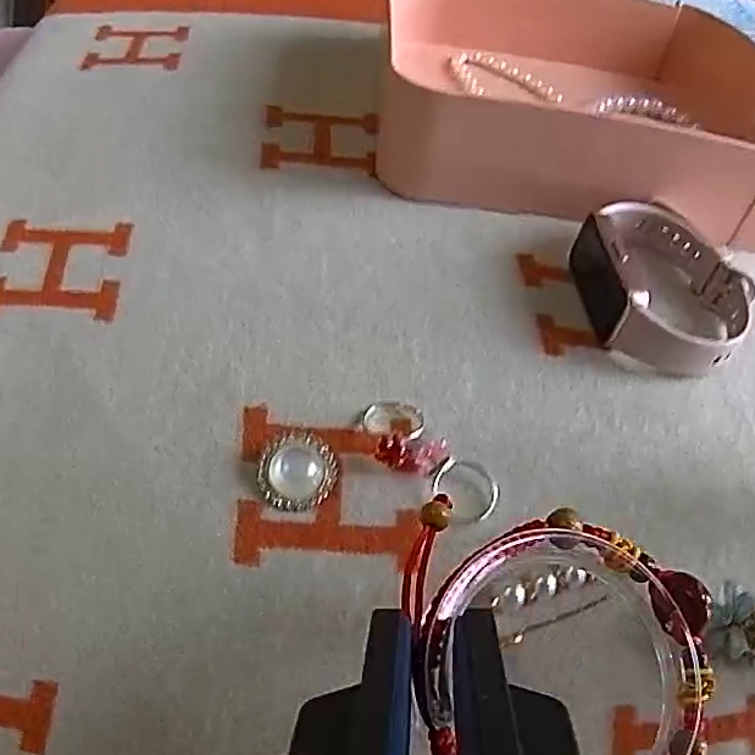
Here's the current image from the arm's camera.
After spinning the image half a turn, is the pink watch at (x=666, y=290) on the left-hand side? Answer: yes
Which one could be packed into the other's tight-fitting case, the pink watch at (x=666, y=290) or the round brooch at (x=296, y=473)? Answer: the round brooch
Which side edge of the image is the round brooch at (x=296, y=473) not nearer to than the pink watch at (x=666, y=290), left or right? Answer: right
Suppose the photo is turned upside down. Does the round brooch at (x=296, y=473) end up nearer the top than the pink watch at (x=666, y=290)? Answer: yes
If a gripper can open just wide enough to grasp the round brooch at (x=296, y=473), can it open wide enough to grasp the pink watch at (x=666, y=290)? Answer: no
